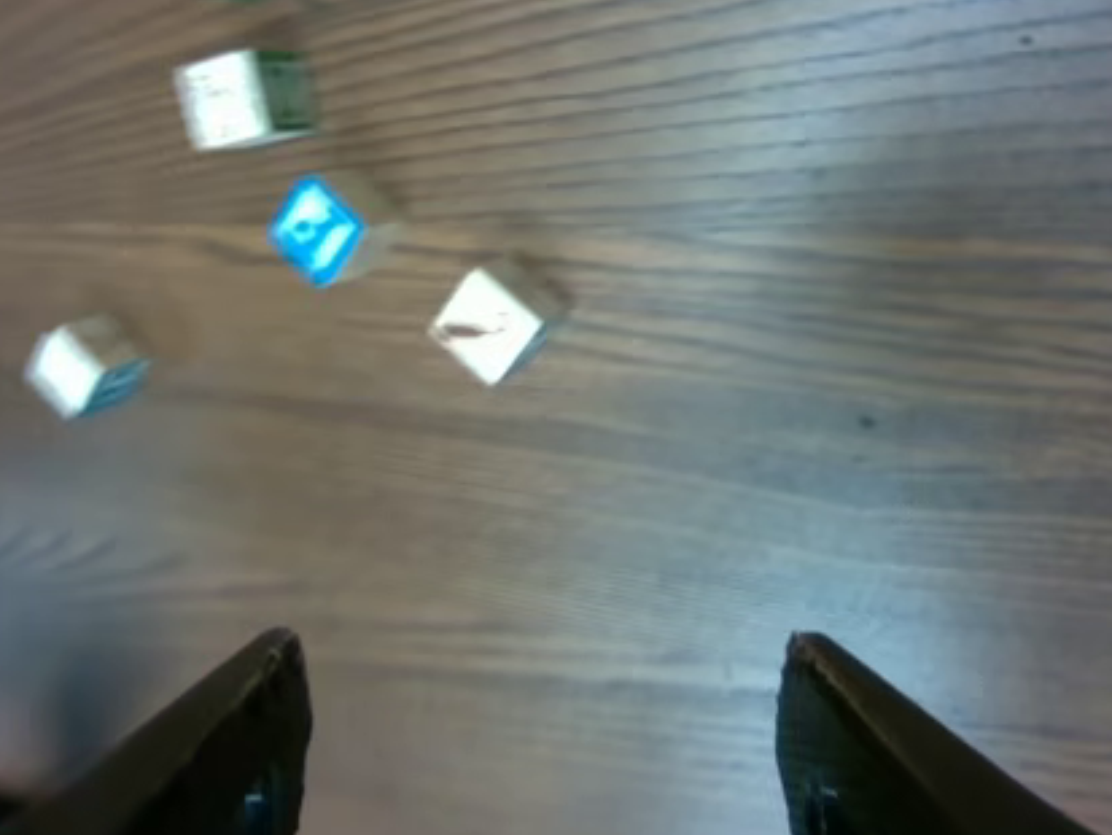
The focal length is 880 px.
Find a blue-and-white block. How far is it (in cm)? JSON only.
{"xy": [335, 227], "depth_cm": 30.8}
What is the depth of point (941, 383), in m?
0.274
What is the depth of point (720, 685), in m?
0.334
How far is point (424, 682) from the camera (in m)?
0.392
